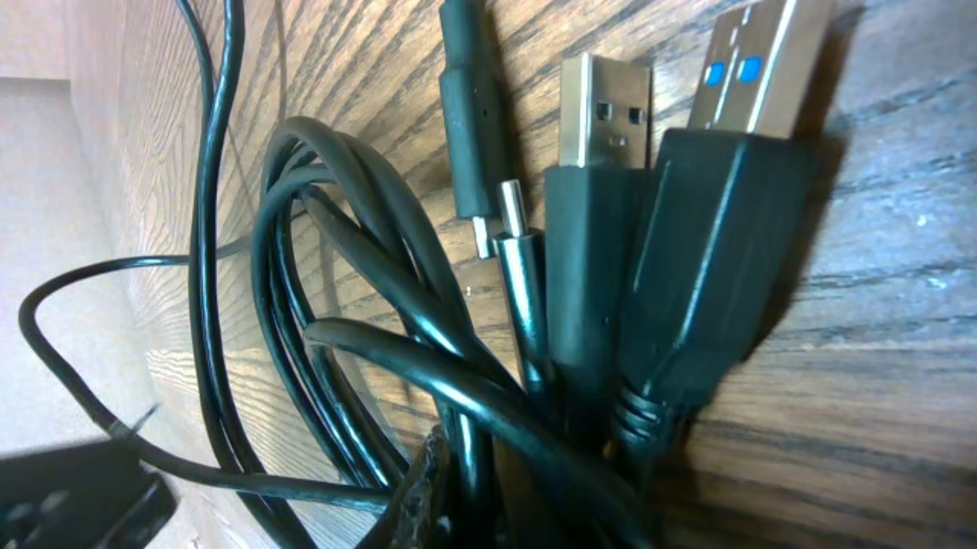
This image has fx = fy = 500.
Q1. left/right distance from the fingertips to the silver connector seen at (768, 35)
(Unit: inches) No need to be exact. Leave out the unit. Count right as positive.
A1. 1

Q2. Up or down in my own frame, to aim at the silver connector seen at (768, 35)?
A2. up

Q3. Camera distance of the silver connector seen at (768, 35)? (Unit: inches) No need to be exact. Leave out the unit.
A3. 2

